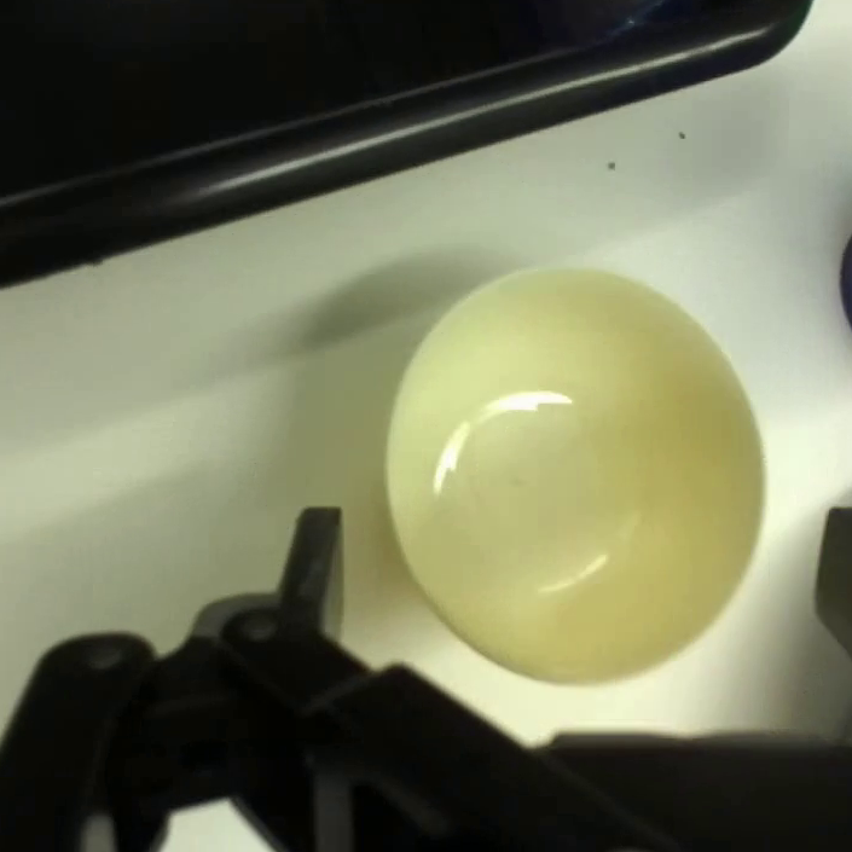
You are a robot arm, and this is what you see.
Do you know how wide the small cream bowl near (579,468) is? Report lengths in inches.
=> Probably around 3.2 in.
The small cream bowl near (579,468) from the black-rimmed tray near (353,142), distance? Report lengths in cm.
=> I get 9.0 cm.
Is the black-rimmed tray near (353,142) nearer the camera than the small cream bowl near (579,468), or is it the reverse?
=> The black-rimmed tray is closer to the camera.
